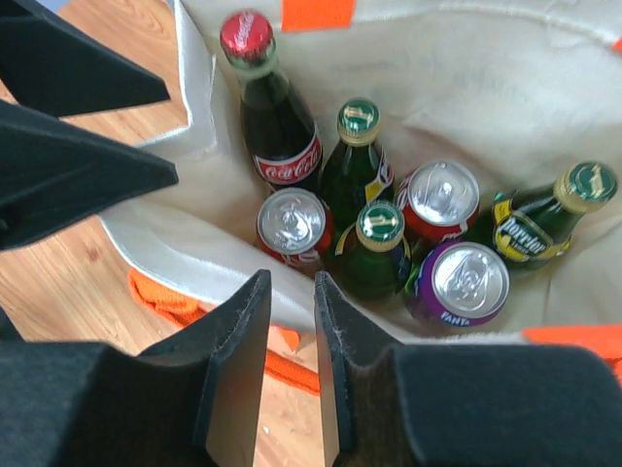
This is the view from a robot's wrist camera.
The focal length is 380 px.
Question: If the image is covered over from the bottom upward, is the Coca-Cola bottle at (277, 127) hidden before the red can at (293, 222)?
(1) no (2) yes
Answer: 1

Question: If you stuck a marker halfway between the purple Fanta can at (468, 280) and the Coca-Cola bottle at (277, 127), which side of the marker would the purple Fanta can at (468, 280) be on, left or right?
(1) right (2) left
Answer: 1

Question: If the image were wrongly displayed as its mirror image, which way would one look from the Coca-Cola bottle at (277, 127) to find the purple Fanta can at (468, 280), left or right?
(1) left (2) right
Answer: 1

